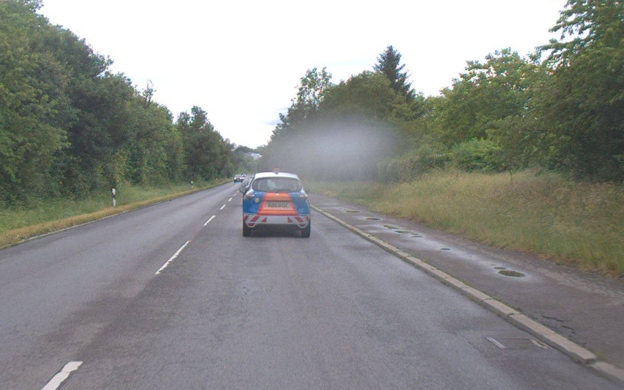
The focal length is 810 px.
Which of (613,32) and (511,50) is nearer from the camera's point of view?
(613,32)

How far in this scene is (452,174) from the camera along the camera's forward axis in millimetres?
39754

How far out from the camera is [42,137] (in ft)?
103

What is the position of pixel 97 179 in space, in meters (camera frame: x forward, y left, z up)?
(47.54, 12.76, 0.85)

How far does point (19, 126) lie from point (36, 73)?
675 centimetres

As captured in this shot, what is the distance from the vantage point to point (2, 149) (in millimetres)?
29047

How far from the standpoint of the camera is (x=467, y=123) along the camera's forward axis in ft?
179

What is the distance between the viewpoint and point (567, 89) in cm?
2372

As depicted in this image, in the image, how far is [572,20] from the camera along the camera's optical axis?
21509mm

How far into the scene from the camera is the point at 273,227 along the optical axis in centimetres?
1918

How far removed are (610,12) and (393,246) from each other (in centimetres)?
827

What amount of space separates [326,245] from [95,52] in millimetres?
30234

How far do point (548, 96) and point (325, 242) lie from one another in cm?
980

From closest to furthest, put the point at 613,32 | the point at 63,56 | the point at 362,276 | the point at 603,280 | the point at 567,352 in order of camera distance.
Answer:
1. the point at 567,352
2. the point at 603,280
3. the point at 362,276
4. the point at 613,32
5. the point at 63,56

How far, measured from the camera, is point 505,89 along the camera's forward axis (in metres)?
49.8

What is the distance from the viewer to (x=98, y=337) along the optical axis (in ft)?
25.1

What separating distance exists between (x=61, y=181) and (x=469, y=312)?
3613cm

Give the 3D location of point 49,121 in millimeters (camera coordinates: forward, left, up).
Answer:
(37117, 12230, 3248)

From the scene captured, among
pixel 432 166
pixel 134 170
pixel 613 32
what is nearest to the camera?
pixel 613 32

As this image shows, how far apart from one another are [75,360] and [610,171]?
63.5 ft

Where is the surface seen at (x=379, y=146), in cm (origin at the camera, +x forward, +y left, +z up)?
(6843, -570, 392)

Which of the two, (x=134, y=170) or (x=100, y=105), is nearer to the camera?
(x=100, y=105)

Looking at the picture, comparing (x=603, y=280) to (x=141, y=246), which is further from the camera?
(x=141, y=246)
